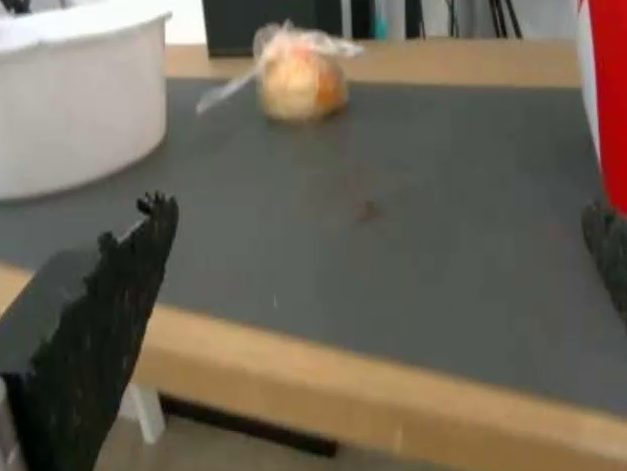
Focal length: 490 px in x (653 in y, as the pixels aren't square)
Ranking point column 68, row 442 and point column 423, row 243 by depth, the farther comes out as point column 423, row 243.
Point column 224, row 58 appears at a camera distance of 818 mm.
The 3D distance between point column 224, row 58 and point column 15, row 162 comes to 471 mm.
